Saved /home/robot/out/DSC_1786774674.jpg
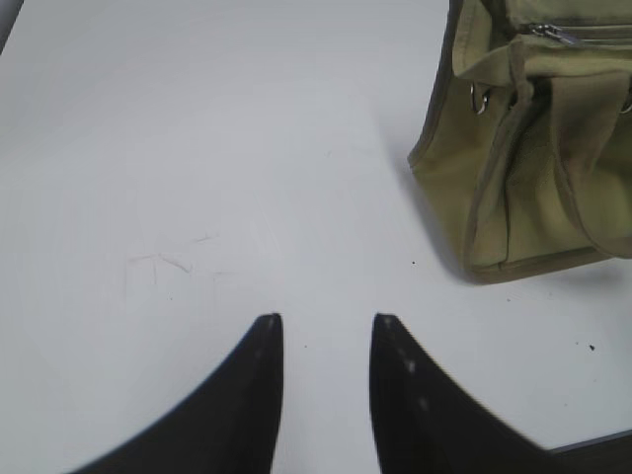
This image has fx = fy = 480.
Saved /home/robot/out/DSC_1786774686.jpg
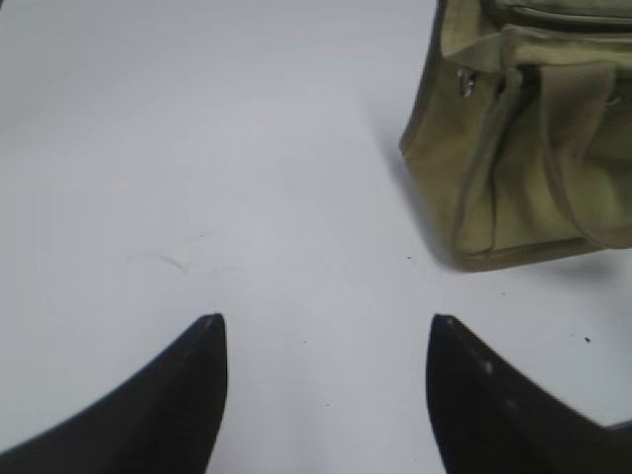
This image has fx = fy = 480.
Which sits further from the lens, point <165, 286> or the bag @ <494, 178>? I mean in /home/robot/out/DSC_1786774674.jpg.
point <165, 286>
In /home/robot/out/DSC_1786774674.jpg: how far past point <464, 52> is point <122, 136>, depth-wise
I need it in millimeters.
224
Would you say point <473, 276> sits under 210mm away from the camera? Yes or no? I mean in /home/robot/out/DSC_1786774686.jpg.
no
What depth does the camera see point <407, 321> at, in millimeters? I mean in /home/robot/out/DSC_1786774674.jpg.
391
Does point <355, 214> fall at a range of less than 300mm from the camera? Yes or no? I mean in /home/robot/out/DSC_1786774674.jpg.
no
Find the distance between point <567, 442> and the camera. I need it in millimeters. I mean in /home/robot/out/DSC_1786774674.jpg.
327
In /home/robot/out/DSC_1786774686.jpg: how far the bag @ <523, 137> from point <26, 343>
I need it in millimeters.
404
